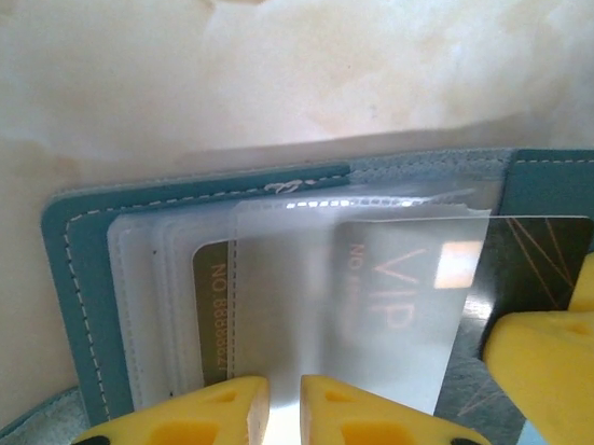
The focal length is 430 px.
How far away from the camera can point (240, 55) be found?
0.241ft

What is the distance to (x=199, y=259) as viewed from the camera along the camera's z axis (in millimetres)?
76

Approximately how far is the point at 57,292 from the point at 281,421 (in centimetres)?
5.9

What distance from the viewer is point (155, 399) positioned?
0.084 meters

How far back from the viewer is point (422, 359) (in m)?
0.101

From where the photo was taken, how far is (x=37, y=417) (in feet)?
0.260

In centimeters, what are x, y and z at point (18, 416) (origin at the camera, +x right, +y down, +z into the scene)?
(-5.6, 3.9, 8.0)

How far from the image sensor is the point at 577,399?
81 millimetres

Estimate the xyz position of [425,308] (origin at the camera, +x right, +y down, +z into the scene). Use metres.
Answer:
(0.029, 0.019, 0.095)

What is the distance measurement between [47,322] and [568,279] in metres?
0.110

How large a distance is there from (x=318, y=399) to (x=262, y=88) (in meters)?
0.057

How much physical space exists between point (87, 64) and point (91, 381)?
0.059 metres

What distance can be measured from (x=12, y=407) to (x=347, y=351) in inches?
2.76

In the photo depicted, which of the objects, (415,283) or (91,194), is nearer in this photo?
(91,194)

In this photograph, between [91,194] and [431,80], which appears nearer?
[91,194]

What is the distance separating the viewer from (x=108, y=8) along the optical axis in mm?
63

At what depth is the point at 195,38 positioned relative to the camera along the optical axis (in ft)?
0.227

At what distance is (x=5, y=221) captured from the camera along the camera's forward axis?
6.7cm

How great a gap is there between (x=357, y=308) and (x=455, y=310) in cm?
2.4

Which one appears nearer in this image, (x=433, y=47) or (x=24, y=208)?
(x=24, y=208)

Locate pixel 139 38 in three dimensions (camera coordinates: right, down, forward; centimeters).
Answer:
(-2.5, -2.9, 6.6)
